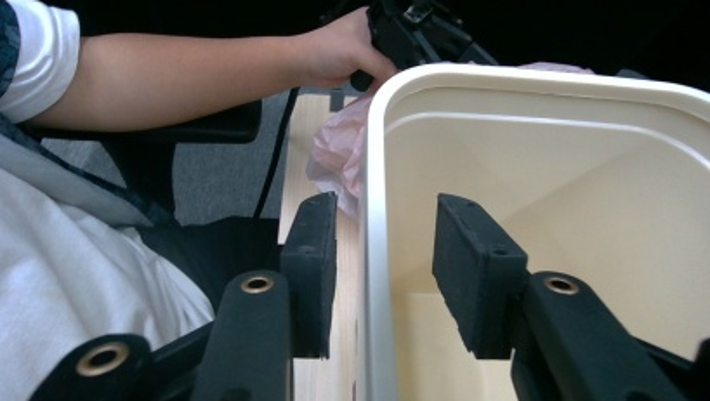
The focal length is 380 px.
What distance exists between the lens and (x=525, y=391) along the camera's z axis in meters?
0.068

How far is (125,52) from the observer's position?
1.219ft

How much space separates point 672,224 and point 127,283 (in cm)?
41.6

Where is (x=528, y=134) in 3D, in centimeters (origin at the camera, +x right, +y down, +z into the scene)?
(8.7, -3.3, 18.9)

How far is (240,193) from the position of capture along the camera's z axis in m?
1.224

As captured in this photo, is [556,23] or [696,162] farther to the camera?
[556,23]

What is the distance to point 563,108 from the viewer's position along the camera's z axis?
179mm

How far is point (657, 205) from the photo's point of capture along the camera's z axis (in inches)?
7.84

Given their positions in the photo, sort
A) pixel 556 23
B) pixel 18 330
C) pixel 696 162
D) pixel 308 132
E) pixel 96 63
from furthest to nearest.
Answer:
pixel 556 23, pixel 308 132, pixel 96 63, pixel 18 330, pixel 696 162

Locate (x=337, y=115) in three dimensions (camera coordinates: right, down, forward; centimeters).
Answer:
(-1.8, -8.8, 39.1)

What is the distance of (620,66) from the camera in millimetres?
1502

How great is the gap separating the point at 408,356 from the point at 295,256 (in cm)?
27.1

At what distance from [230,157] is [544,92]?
4.062 feet

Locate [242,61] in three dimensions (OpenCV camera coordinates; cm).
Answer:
(-11.6, -14.3, 38.6)

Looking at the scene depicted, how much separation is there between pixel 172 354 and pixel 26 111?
414 mm

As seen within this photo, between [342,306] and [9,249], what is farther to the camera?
[342,306]

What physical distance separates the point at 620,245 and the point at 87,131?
0.503 metres

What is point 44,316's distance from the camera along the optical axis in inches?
11.01

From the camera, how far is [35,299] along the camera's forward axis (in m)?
0.279

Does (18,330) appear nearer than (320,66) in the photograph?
Yes

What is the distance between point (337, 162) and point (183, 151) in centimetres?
106.1

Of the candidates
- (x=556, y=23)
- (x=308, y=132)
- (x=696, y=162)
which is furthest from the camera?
(x=556, y=23)

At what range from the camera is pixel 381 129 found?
0.452 feet
